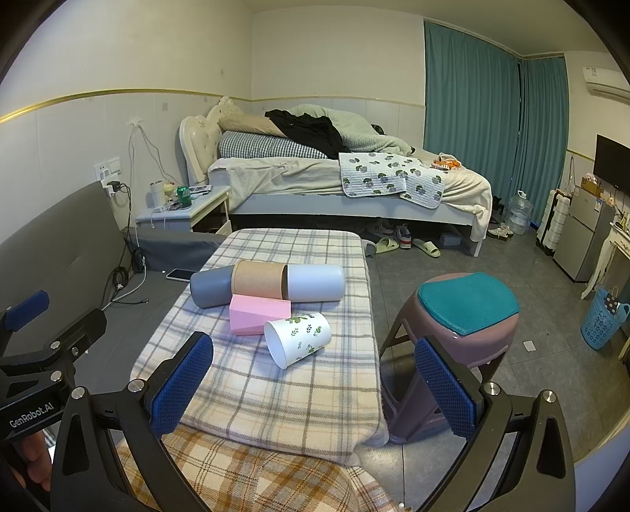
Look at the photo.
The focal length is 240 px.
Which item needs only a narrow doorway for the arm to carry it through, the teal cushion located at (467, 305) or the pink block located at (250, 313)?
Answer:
The pink block.
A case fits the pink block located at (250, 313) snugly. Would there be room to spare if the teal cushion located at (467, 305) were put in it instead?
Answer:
No.
